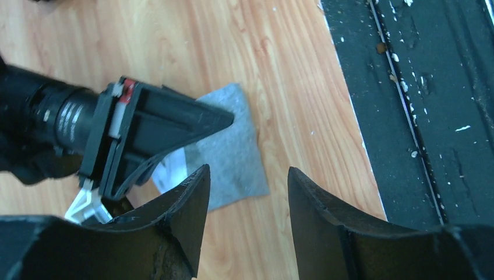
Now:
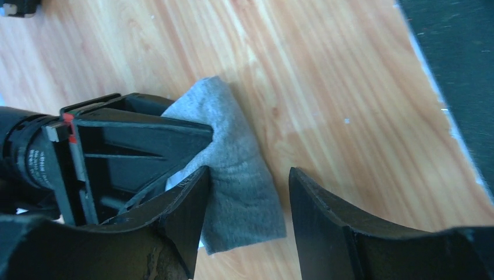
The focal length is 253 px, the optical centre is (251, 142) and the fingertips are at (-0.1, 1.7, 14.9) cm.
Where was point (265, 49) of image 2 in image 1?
[270, 84]
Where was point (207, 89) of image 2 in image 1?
[237, 88]
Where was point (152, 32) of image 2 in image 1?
[182, 52]
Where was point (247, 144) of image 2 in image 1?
[251, 135]
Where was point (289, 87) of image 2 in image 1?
[280, 108]
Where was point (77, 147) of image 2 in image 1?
[125, 106]
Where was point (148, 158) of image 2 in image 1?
[179, 126]
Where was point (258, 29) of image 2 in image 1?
[268, 71]
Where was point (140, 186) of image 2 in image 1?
[161, 149]
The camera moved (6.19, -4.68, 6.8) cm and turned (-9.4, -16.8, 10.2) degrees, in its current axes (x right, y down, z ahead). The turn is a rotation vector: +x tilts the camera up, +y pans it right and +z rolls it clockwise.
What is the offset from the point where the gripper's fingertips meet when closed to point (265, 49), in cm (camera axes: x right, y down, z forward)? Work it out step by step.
Match in image 1: (270, 84)
Lens distortion: small
Without the rotation = (270, 84) rotated by (9.4, 16.8, -10.2) degrees = (335, 23)
Shift in x = 335 - 265 = 70 px
Pixels from centre = 335 - 251 = 84 px
Depth = (focal length · move right - pixels from centre · move ahead) / shift = (253 · 6.19 - 84 · 6.8) / 70 = (1566.07 - 571.2) / 70 = 994.87 / 70 = 14.2 cm
Right of the camera = (x - centre x) · depth / focal length = (265 - 251) · 14.2 / 253 = 0.8 cm
Down from the camera = (y - centre y) · depth / focal length = (49 - 142) · 14.2 / 253 = -5.2 cm
From the fingertips = (right, down, depth) - fingertips = (0.8, -5.2, 14.2) - (-0.1, 1.7, 14.9) = (0.9, -6.9, -0.7) cm
If I closed now, would that point be between the fingertips? no
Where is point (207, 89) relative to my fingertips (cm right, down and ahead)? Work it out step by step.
Match in image 1: (237, 88)
Lens distortion: small
Without the rotation = (237, 88) rotated by (9.4, 16.8, -10.2) degrees = (299, 38)
Shift in x = 299 - 207 = 92 px
Pixels from centre = 299 - 251 = 48 px
Depth = (focal length · move right - pixels from centre · move ahead) / shift = (253 · 6.19 - 48 · 6.8) / 92 = (1566.07 - 326.4) / 92 = 1239.67 / 92 = 13.5 cm
Right of the camera = (x - centre x) · depth / focal length = (207 - 251) · 13.5 / 253 = -2.3 cm
Down from the camera = (y - centre y) · depth / focal length = (89 - 142) · 13.5 / 253 = -2.8 cm
From the fingertips = (right, down, depth) - fingertips = (-2.3, -2.8, 13.5) - (-0.1, 1.7, 14.9) = (-2.2, -4.5, -1.4) cm
If I closed now, would that point be between the fingertips? no
